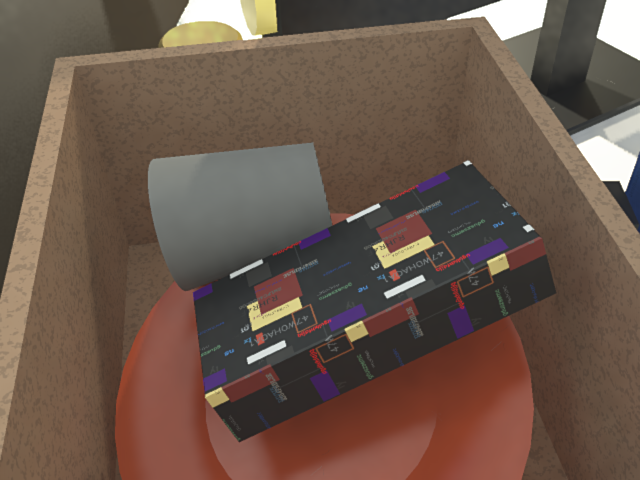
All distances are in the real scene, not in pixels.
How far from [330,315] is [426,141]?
10.18 inches

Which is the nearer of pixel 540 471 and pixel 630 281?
pixel 630 281

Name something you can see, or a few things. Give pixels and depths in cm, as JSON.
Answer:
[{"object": "cup", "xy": [234, 208], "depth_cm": 37.7}]

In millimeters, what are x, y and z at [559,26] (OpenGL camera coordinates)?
(226, 202, -662)

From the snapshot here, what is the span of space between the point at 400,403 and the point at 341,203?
0.749ft

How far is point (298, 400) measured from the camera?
34.1cm

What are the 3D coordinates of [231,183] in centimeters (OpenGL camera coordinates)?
(-4.8, 3.1, -38.0)

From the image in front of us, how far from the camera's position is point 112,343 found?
0.47 metres

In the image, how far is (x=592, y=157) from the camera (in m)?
0.66

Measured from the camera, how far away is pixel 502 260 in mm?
323

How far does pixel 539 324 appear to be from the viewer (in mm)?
438

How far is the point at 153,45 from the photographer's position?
133.5 centimetres

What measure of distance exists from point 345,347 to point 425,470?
3.70 inches

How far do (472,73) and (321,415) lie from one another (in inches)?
10.47

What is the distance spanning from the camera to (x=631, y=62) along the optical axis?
75.6 cm

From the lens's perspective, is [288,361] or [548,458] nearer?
[288,361]

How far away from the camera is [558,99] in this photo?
2.323ft

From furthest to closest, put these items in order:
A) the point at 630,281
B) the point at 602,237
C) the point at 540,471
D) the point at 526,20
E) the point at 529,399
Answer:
the point at 526,20 > the point at 540,471 > the point at 529,399 > the point at 602,237 > the point at 630,281
